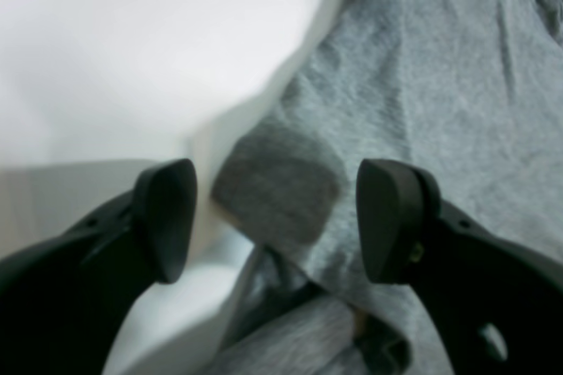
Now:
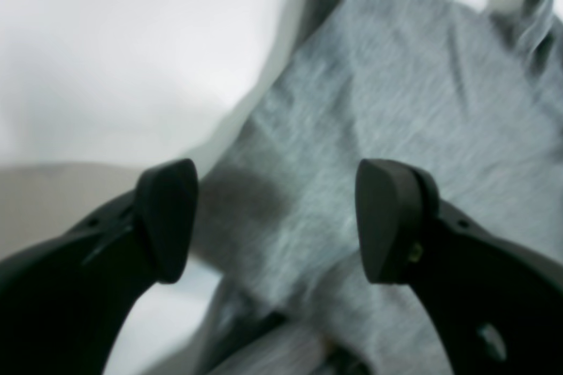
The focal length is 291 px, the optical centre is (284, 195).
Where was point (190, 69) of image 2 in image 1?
[232, 26]
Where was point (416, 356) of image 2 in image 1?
hidden
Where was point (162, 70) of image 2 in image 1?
[205, 25]
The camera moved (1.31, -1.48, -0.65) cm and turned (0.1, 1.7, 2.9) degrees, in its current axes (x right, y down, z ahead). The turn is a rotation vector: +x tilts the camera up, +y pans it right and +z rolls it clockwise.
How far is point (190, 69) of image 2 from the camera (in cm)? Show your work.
In image 1: (232, 26)
Lens distortion: small
With the camera's turn undone = (232, 26) rotated by (-0.1, -1.7, -2.9) degrees = (215, 29)
Disparity in y = 29 - 69 = -40 px
Pixels from centre = 29 - 195 = -166 px
Depth = (focal length × move down - pixels from centre × move ahead) / disparity = (291 × (-1.48) - (-166) × (-0.65)) / (-40) = (-430.68 - 107.9) / (-40) = -538.58 / (-40) = 13.5 cm
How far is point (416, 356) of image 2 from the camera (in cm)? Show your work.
In image 1: hidden, so can't triangulate
Estimated depth ≈ 16.4 cm
